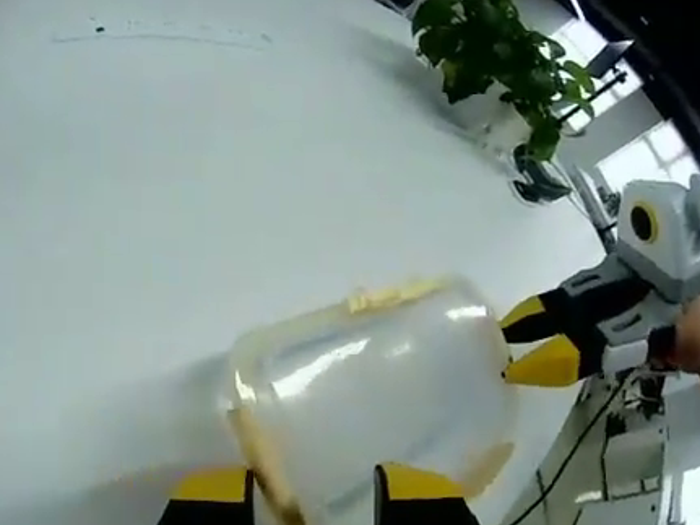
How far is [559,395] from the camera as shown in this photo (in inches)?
15.09

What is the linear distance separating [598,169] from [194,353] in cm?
570.6

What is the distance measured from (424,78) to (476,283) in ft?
1.48

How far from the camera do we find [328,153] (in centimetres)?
29.2

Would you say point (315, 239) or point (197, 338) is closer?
point (197, 338)

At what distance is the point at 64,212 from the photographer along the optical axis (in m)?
0.14

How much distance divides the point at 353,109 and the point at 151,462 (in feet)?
1.20

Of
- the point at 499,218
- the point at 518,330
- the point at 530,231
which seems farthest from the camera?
the point at 530,231

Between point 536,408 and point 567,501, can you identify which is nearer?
point 536,408

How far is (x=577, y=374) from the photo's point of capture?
0.548 ft

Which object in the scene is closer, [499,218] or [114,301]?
[114,301]

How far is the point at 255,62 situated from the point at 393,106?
7.77 inches

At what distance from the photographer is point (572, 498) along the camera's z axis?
5.658ft

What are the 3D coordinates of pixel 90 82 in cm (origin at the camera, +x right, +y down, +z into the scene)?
(-19.4, -14.8, 18.1)

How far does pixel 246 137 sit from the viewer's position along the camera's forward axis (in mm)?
244

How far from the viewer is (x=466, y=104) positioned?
0.55 metres

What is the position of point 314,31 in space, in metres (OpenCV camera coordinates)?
(-0.047, -0.343, 0.423)

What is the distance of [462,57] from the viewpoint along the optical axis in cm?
49.0

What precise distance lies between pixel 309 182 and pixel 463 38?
1.428ft

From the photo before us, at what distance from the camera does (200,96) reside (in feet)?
0.78

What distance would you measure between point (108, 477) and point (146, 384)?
0.165ft

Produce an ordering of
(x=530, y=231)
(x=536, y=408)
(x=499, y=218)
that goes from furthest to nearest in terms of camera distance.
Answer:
(x=530, y=231) → (x=499, y=218) → (x=536, y=408)

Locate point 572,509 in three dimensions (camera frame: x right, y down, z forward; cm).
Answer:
(173.7, 176.6, 167.0)
